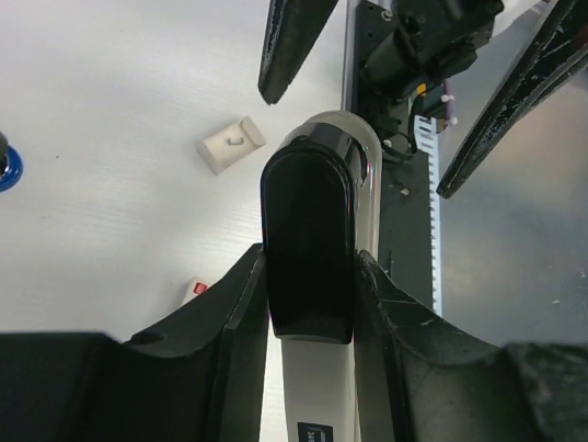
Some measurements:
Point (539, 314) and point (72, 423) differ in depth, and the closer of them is point (72, 423).
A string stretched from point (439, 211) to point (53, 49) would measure 39.5 centimeters.
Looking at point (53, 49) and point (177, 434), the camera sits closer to point (177, 434).
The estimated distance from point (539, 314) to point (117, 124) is 49.7 centimeters.
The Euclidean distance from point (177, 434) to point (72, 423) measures 2.7 centimeters.
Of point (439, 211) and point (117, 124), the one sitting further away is point (439, 211).
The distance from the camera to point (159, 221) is 33.8 centimeters.
